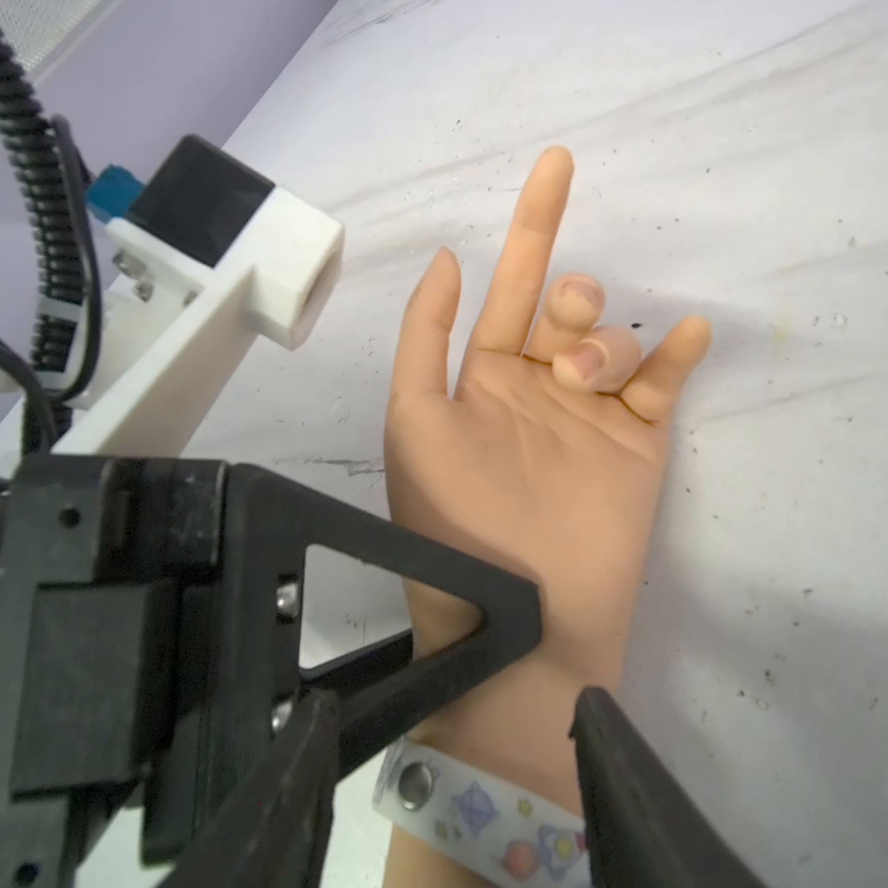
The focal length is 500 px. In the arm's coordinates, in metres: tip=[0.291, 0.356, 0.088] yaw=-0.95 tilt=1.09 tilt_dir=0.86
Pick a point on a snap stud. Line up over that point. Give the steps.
Snap stud: pixel (416, 778)
Going straight down, the gripper lands at: (516, 735)
Offset right in the image ≈ -0.022 m
Offset up in the image ≈ -0.008 m
Image right, in the arm's axes = (cos(yaw), sin(yaw)) = (cos(-0.95), sin(-0.95)) = (0.582, -0.813)
Image up, in the arm's axes = (-sin(yaw), cos(yaw)) = (0.813, 0.582)
Move = offset right · image right + offset up · image up = -0.022 · (0.582, -0.813) + (-0.008) · (0.813, 0.582) = (-0.019, 0.013) m
Target = tip + move = (0.291, 0.356) + (-0.019, 0.013) = (0.272, 0.369) m
Length of the move = √((-0.019)² + 0.013²) = 0.023 m
Lined up before the move (within 0.02 m)? 0.023 ≥ 0.02, so no
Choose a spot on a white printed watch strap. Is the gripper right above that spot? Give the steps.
White printed watch strap: pixel (480, 815)
Going straight down, the gripper lands at: (516, 735)
Offset right in the image ≈ -0.008 m
Offset up in the image ≈ -0.014 m
Image right, in the arm's axes = (cos(yaw), sin(yaw)) = (cos(-0.95), sin(-0.95)) = (0.582, -0.813)
Image up, in the arm's axes = (-sin(yaw), cos(yaw)) = (0.813, 0.582)
Move = offset right · image right + offset up · image up = -0.008 · (0.582, -0.813) + (-0.014) · (0.813, 0.582) = (-0.016, -0.002) m
Target = tip + move = (0.291, 0.356) + (-0.016, -0.002) = (0.275, 0.354) m
Length of the move = √((-0.016)² + (-0.002)²) = 0.016 m
Lined up (within 0.02 m)? 0.016 < 0.02, so yes
